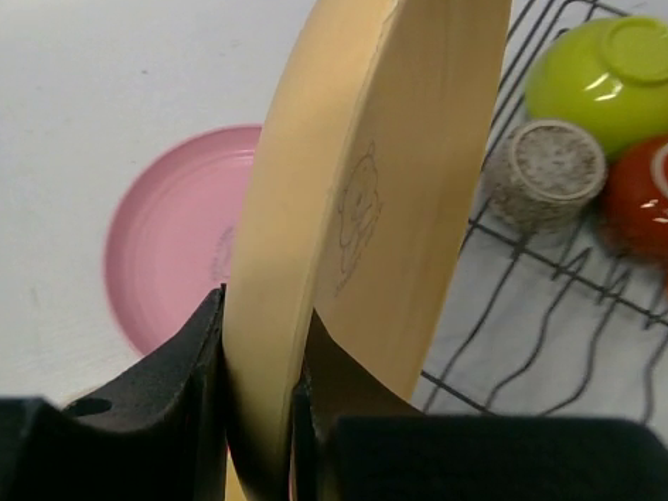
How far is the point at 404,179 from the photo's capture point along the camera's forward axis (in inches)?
8.24

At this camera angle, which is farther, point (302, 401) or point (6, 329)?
point (6, 329)

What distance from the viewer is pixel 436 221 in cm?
23.8

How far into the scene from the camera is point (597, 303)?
1.266 feet

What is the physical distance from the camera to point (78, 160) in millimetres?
431

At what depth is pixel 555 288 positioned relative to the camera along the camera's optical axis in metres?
0.392

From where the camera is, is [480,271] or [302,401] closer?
[302,401]

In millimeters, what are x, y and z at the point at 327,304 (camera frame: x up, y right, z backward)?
(-17, -2, -172)

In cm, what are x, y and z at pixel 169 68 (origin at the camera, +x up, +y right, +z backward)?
(15.8, -14.3, -46.5)

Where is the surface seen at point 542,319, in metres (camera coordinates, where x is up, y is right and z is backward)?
(-0.046, 0.139, -0.385)

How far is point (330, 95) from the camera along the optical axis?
3.31 inches

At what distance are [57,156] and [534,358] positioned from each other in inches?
15.34

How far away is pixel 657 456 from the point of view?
3.4 cm

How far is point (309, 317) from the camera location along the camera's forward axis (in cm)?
8.6

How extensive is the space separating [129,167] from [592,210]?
345 mm

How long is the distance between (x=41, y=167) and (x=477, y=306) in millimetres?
353

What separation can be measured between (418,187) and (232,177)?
23.1 centimetres

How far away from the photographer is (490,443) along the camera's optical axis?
0.033 metres

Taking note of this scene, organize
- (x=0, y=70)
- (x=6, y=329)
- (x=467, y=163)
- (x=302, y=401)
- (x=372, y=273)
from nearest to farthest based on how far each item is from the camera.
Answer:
(x=302, y=401)
(x=372, y=273)
(x=467, y=163)
(x=6, y=329)
(x=0, y=70)

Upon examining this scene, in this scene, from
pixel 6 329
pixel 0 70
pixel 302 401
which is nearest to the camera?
pixel 302 401

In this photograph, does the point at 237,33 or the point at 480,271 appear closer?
the point at 480,271

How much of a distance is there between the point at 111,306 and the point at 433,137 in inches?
9.94

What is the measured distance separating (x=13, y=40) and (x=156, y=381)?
20.48 inches
